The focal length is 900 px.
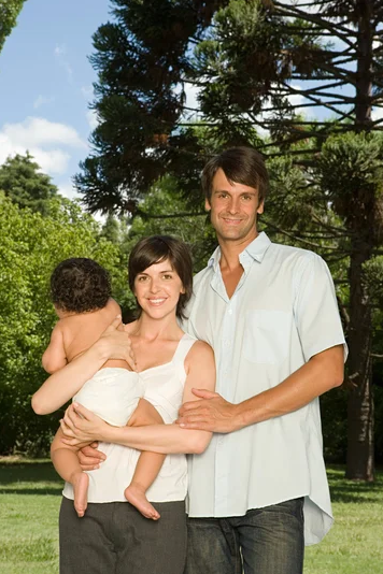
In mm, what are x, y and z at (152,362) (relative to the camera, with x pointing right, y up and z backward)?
(-102, -197, -2355)

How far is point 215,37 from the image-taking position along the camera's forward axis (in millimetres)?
12626

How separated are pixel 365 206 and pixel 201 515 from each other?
9643mm

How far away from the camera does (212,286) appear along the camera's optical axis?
100 inches

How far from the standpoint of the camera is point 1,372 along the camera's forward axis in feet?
69.1

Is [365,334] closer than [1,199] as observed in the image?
Yes

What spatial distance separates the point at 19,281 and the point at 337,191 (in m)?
10.8

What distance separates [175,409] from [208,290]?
40cm

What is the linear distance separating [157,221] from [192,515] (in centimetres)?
2749

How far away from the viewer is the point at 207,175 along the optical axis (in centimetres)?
260

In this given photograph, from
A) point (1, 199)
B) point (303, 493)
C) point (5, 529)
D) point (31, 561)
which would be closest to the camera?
point (303, 493)

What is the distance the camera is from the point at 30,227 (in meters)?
23.2

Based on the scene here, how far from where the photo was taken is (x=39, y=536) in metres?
9.10

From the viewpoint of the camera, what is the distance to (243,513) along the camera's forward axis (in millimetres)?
2320

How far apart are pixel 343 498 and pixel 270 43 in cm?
638

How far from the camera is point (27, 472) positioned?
20.2 m

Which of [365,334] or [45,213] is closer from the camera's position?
[365,334]

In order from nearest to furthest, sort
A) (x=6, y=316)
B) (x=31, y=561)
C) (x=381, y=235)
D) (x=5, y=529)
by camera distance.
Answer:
(x=31, y=561) → (x=5, y=529) → (x=381, y=235) → (x=6, y=316)

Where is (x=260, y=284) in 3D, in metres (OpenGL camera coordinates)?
(0.19, 0.01, -2.46)

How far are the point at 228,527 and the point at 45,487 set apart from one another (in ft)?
46.4

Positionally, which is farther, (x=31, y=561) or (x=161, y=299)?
(x=31, y=561)

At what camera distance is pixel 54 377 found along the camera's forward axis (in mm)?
2306

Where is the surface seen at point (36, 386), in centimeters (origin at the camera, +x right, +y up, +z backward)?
(-354, -226, -2061)
